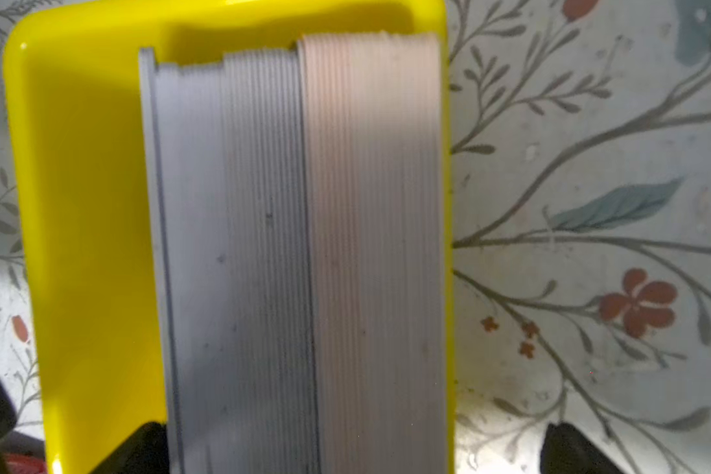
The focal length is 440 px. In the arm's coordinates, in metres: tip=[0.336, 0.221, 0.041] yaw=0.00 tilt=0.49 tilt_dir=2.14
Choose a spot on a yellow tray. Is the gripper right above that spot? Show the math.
Yellow tray: at (80, 222)
Spot straight below the gripper: (354, 447)
Gap right in the image ≈ -0.065 m
Gap up in the image ≈ 0.045 m
Image right, in the arm's axes = (cos(yaw), sin(yaw)) = (cos(0.00), sin(0.00)) = (1.000, 0.000)
Image up, in the arm's axes = (-sin(yaw), cos(yaw)) = (0.000, 1.000)
Move = gap right × image right + gap up × image up = -0.065 × (1.000, 0.000) + 0.045 × (0.000, 1.000) = (-0.065, 0.045) m
Goal = tip + move = (0.336, 0.221) + (-0.065, 0.045) = (0.271, 0.266) m
Distance to move = √((-0.065)² + 0.045²) = 0.079 m
Lined up (within 0.02 m)? 0.079 ≥ 0.02, so no
